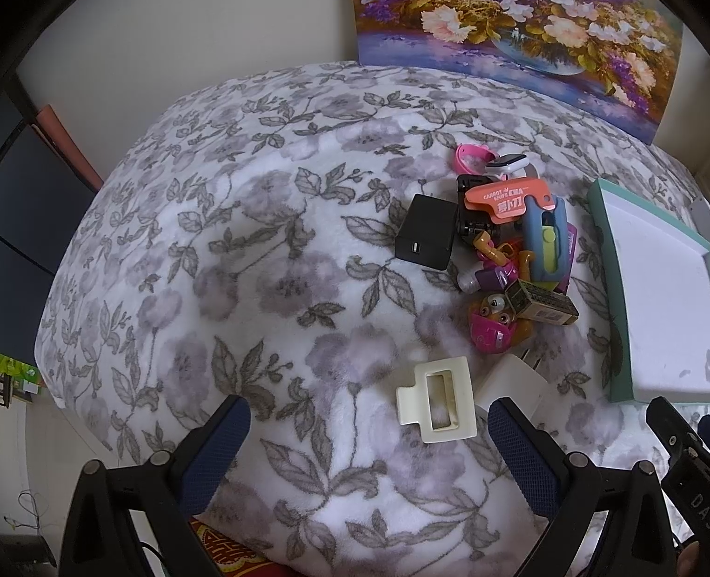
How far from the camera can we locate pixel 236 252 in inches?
10.05

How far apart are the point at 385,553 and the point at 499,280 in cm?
20.7

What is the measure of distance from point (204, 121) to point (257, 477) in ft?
1.794

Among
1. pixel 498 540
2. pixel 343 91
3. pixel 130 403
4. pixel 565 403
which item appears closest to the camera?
pixel 498 540

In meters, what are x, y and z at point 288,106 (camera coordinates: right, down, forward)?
(-0.104, -0.281, 0.366)

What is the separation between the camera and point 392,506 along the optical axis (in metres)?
0.151

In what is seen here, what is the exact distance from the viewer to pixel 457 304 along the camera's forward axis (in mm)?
207

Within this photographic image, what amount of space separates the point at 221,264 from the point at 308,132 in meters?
0.201

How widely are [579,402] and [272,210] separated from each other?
32.5cm

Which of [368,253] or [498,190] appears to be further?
[368,253]

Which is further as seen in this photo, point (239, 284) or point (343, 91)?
point (343, 91)

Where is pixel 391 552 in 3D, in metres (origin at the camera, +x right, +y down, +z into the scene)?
(0.023, 0.182, 0.134)

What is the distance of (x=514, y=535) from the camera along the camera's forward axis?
12.3 centimetres

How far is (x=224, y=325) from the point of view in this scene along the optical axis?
22.6 cm

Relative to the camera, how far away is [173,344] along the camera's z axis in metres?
0.226

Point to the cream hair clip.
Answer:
[437,401]

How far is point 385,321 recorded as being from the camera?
209mm

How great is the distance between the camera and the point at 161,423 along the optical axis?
195 millimetres
